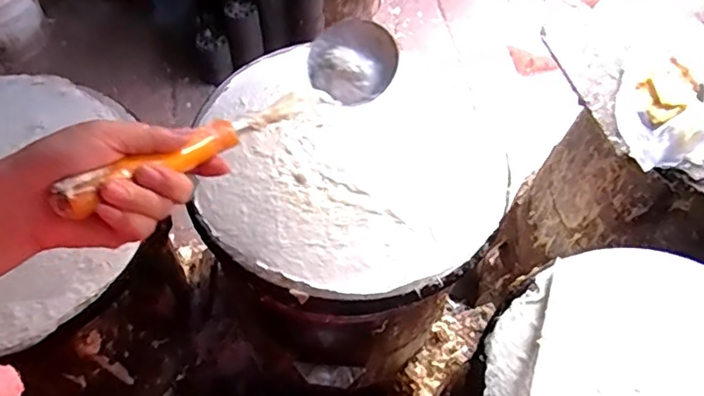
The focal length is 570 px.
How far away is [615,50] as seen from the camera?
2.630 feet

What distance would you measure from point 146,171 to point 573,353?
41.8 cm

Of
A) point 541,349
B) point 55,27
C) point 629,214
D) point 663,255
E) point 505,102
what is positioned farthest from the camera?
point 505,102

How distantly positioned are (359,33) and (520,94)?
1.890 m

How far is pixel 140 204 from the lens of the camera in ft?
1.133

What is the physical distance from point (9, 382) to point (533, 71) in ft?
7.496

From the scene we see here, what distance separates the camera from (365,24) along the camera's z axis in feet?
1.945

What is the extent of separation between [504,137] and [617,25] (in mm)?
1587

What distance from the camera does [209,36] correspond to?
1.686 meters

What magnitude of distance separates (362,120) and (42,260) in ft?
1.263

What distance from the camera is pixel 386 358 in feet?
2.666

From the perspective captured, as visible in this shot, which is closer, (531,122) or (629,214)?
(629,214)

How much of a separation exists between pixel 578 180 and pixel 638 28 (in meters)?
0.240

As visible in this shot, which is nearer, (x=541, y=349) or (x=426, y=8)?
(x=541, y=349)

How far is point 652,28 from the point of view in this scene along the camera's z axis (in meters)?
0.831

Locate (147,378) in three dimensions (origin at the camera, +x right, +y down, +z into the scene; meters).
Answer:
(-0.290, 0.256, 0.801)

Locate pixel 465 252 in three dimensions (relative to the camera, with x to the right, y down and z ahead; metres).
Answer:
(0.123, 0.060, 0.617)

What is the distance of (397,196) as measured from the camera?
25.50 inches

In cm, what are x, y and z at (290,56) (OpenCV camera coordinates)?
(-8.4, -19.2, 76.5)

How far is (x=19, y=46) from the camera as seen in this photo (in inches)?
75.35

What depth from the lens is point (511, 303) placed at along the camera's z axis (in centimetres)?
58.5

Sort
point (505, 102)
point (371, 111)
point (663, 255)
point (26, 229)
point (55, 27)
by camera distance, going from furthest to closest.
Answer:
point (505, 102) → point (55, 27) → point (371, 111) → point (663, 255) → point (26, 229)

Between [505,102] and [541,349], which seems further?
[505,102]
